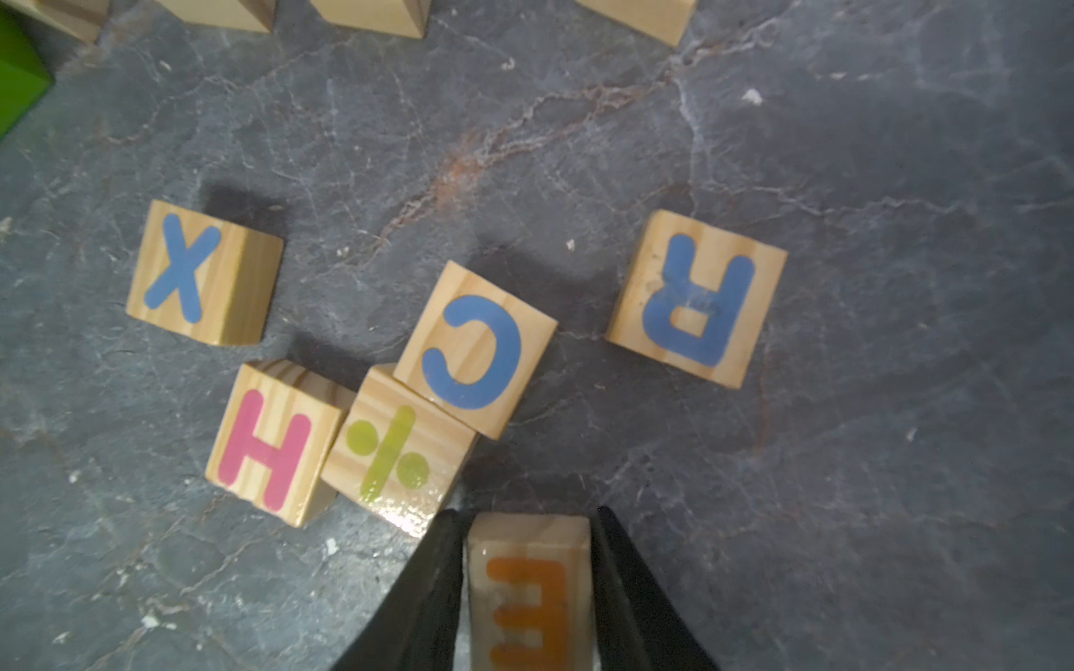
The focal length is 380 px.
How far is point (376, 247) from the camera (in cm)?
10.7
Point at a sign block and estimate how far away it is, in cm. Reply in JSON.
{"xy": [400, 450], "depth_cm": 9.2}
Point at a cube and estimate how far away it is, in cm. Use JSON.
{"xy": [285, 413], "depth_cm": 9.4}
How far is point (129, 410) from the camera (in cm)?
11.6
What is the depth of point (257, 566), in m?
0.111
